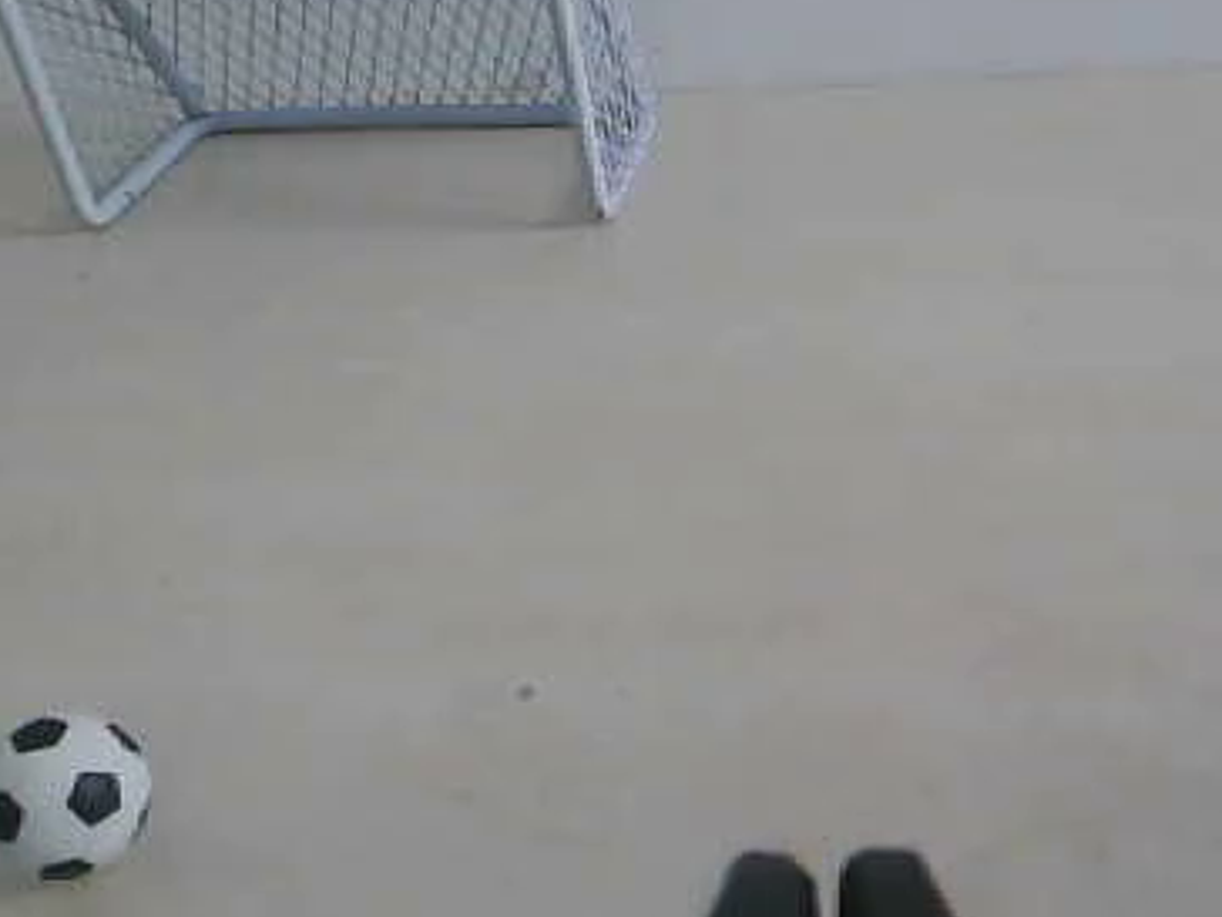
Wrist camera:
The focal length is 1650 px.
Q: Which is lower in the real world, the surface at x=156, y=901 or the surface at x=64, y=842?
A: The surface at x=156, y=901
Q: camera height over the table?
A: 0.257 m
